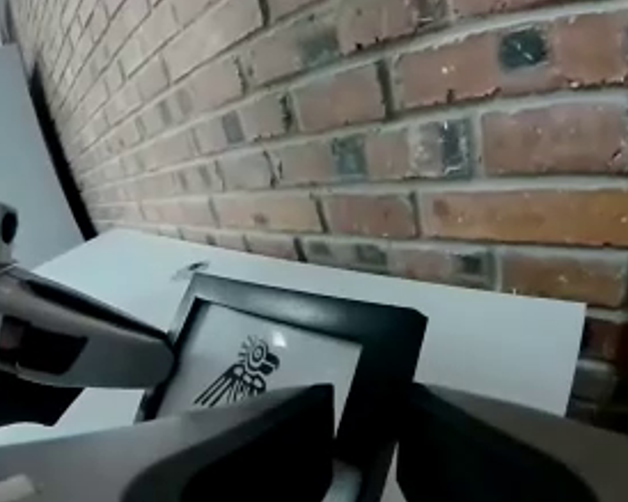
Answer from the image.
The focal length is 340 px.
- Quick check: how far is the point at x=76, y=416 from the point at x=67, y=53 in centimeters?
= 96.7
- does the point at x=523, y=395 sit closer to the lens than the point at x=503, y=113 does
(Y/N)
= Y
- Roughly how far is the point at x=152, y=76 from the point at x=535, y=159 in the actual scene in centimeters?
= 56.5
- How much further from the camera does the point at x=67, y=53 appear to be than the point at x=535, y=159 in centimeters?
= 57.0
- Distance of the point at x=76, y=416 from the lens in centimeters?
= 27.1
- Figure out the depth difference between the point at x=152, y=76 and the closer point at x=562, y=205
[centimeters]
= 29.8
